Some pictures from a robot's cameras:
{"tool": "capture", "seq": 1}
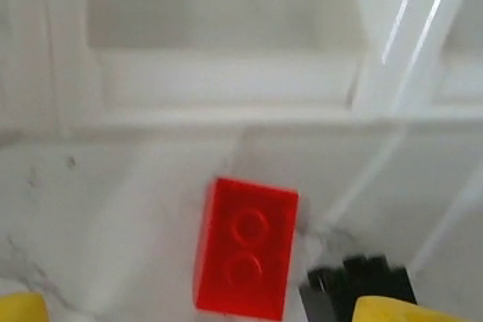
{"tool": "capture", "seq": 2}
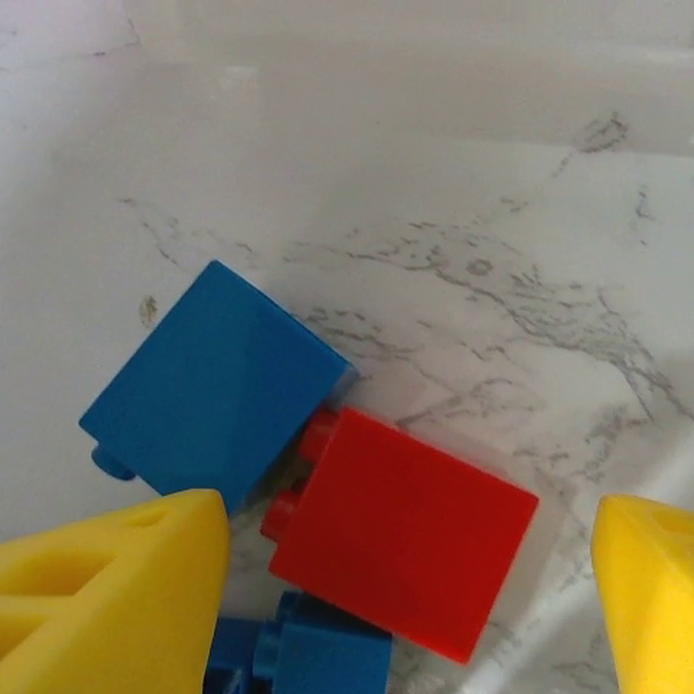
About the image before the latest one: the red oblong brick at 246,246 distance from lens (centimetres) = 20
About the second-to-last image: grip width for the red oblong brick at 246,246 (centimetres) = 3
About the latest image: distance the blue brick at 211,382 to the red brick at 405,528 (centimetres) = 4
